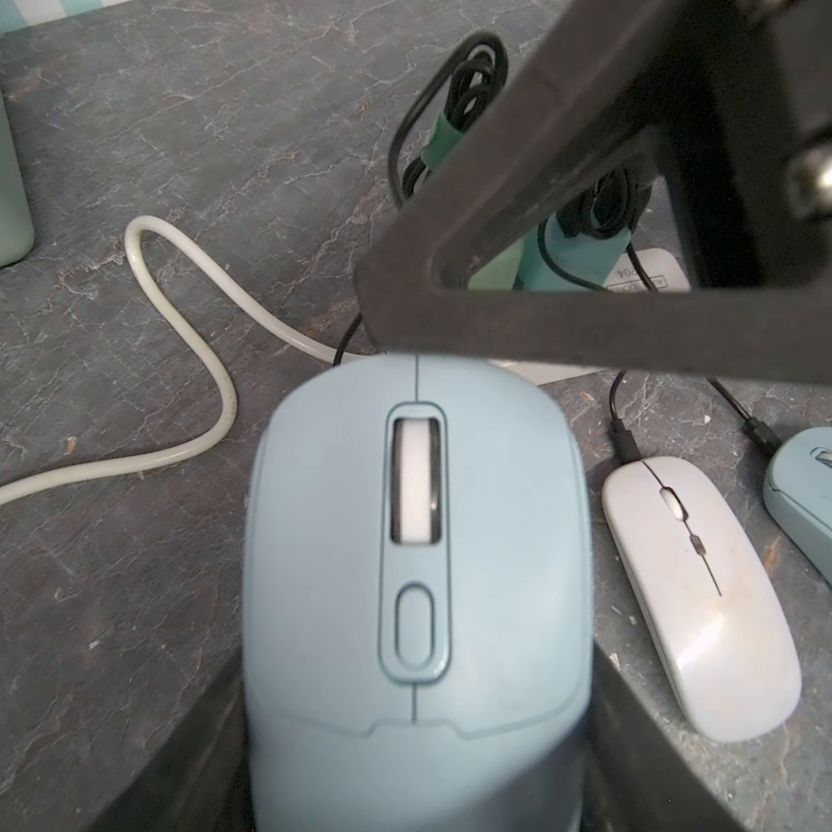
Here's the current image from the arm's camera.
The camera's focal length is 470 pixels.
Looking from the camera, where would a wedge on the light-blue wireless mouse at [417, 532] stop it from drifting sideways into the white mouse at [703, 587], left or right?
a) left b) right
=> b
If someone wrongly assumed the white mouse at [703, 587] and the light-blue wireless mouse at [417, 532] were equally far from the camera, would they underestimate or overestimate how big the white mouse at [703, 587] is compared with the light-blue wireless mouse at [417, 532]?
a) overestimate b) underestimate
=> b
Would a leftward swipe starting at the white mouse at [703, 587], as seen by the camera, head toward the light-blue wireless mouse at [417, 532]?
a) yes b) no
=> a
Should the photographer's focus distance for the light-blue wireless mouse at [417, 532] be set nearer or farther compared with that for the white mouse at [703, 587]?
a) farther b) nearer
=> b
